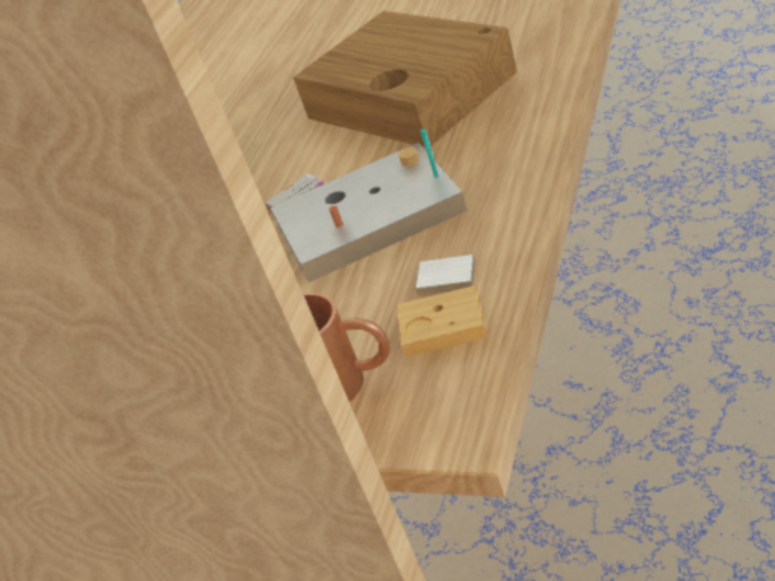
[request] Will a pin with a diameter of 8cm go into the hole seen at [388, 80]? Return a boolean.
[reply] false
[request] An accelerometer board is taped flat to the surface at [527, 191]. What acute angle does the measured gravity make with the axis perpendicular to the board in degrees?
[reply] 0
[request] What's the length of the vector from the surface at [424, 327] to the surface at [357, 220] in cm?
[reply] 19
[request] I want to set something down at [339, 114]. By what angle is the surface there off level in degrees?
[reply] 90
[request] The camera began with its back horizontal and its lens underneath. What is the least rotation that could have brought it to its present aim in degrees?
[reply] 53
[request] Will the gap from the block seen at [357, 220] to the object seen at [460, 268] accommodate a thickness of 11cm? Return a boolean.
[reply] false
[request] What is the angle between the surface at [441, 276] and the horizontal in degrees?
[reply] 1
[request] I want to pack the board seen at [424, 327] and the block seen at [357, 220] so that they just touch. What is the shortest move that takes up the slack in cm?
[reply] 11
